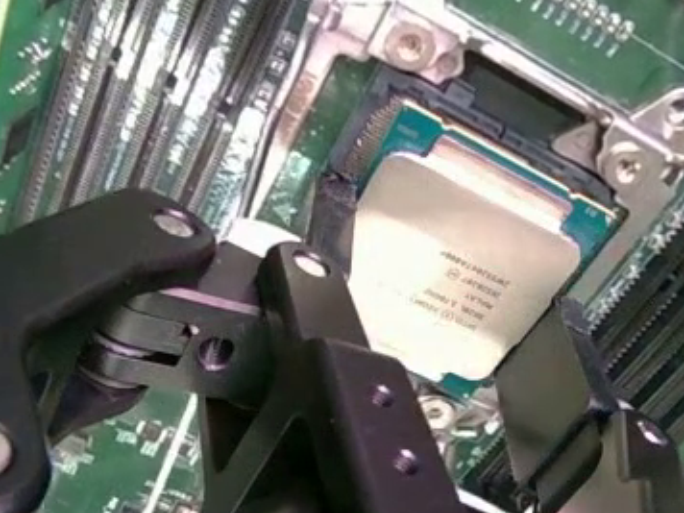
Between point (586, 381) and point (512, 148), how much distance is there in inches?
1.80

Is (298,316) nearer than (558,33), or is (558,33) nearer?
(298,316)

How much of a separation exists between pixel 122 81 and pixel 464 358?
8.6 cm

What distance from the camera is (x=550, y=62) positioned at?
13.8 centimetres

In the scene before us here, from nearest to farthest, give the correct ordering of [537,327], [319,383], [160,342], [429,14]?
1. [319,383]
2. [160,342]
3. [429,14]
4. [537,327]

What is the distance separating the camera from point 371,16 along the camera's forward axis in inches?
5.31

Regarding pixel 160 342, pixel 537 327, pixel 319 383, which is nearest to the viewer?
pixel 319 383

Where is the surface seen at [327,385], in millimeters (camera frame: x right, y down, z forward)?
(-2, 14, 84)

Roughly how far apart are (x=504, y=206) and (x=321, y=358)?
0.220 feet

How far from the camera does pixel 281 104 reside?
5.67 inches

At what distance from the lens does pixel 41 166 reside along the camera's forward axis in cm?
15.0

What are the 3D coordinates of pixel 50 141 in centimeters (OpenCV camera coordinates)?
(-5.4, -2.1, 14.7)

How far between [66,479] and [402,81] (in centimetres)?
13.7

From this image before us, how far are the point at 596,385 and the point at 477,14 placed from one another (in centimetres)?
6.8

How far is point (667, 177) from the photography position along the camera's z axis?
0.472 ft

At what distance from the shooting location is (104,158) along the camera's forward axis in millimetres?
149

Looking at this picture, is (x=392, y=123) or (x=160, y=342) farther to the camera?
(x=392, y=123)

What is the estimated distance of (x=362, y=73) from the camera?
14.1 cm

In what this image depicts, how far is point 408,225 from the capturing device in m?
0.14

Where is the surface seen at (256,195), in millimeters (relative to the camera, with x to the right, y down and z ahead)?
(-17, -12, 153)

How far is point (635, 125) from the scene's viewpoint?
13.9cm

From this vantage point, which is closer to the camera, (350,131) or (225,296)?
(225,296)

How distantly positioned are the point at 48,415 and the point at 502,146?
0.302 feet
